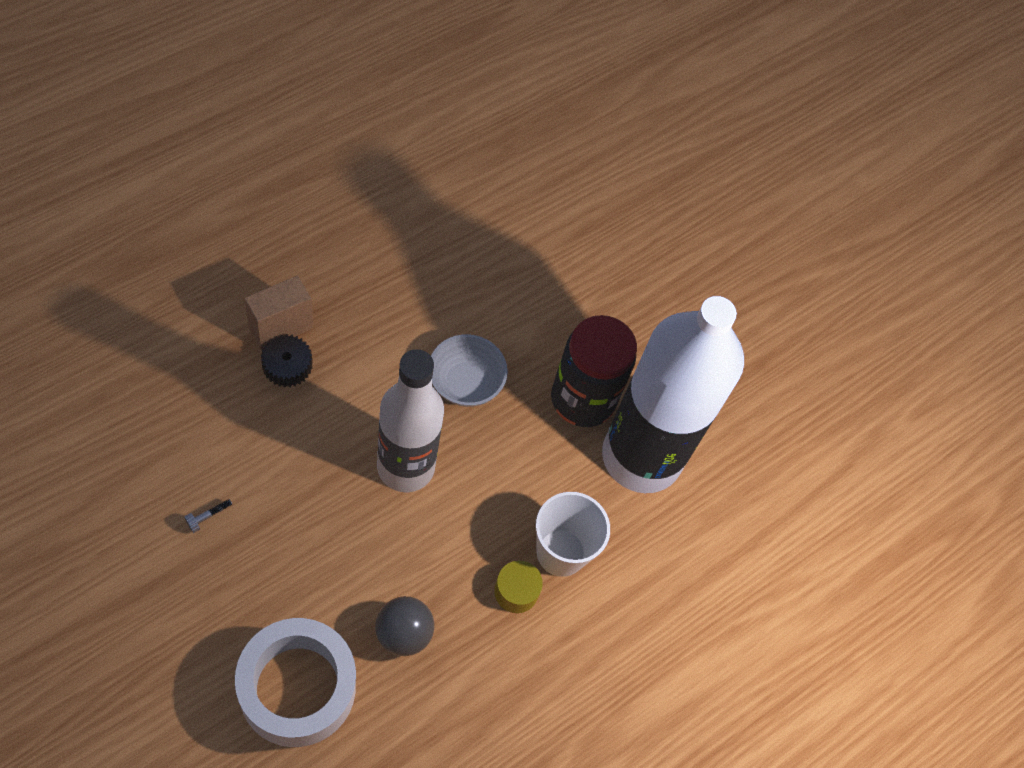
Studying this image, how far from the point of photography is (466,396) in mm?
1356

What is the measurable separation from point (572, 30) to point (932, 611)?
81.8 cm

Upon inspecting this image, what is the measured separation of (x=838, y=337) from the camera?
56.97 inches

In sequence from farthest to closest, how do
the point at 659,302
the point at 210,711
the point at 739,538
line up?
the point at 659,302, the point at 739,538, the point at 210,711

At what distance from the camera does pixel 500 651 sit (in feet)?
4.083

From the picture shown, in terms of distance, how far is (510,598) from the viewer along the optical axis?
1237mm

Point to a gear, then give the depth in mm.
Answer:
[286,360], 1353 mm

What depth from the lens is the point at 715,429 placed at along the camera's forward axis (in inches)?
54.24

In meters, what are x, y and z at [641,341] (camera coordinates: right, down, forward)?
(0.144, -0.047, 1.415)

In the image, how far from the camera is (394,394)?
1.162 meters

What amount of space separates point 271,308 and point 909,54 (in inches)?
35.55

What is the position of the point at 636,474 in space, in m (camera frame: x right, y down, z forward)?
(0.127, 0.092, 1.298)

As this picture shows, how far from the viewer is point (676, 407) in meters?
1.151

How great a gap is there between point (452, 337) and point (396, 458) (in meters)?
0.181

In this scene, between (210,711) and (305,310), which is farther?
(305,310)

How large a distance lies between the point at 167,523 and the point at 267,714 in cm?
23.1

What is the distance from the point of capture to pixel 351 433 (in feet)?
4.354

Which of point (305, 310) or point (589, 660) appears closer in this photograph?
point (589, 660)
